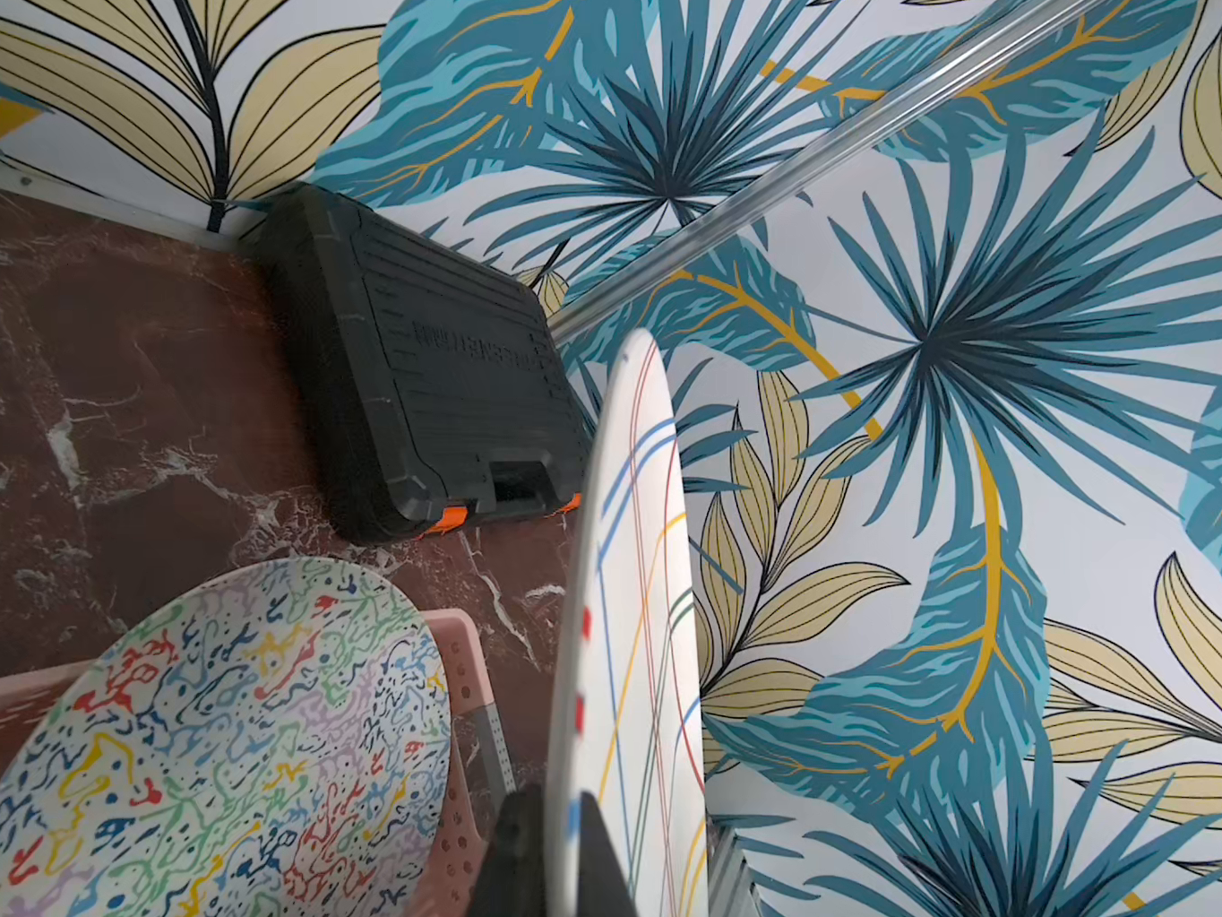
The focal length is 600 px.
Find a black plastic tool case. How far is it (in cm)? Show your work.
Pixel: (425, 361)
Opposite edges: (385, 220), (472, 522)
Span in the image = √((472 - 385)² + (522 - 220)²) = 314 px
True span ≈ 27.1 cm
Distance = focal length · true span / span in the image = 600 · 27.1 / 314 = 51.8 cm
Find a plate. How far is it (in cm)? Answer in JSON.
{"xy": [203, 836], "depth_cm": 27.9}
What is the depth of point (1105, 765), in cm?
64.9
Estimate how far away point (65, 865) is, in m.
0.234
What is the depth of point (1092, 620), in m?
0.648
